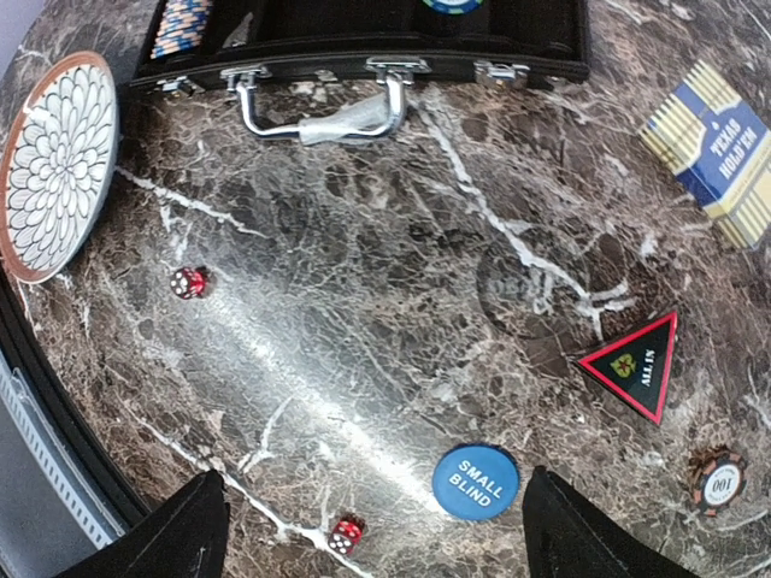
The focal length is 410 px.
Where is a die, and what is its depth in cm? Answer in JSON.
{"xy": [188, 282], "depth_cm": 24.1}
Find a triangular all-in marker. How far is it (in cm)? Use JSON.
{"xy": [633, 366], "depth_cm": 18.1}
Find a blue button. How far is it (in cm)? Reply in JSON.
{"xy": [477, 476], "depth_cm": 20.8}
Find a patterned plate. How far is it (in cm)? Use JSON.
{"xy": [57, 165], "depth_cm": 29.2}
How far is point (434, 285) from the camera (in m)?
0.218
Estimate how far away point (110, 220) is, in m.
0.281
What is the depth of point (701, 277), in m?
0.178
